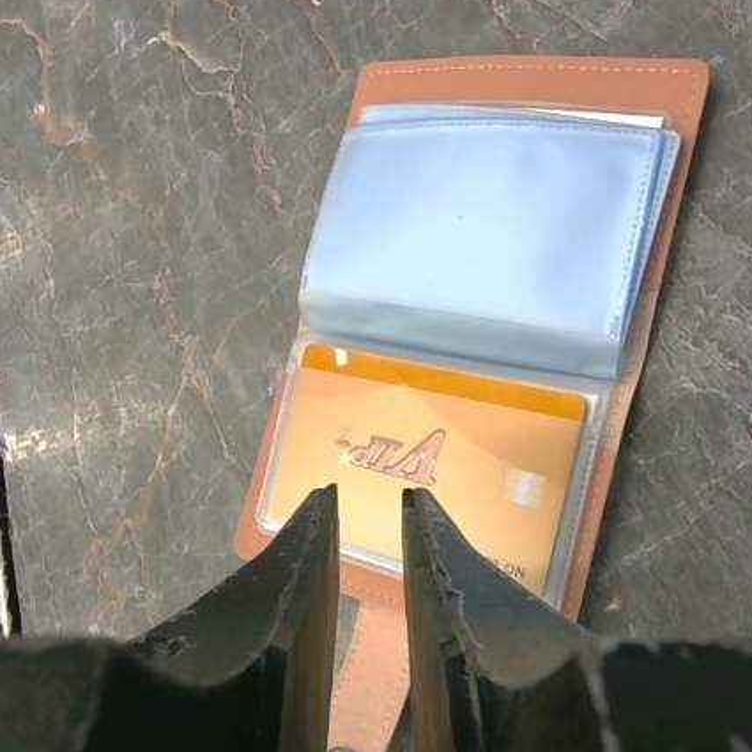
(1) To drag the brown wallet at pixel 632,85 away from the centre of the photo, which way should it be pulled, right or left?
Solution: Right
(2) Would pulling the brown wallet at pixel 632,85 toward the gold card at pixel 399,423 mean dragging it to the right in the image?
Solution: No
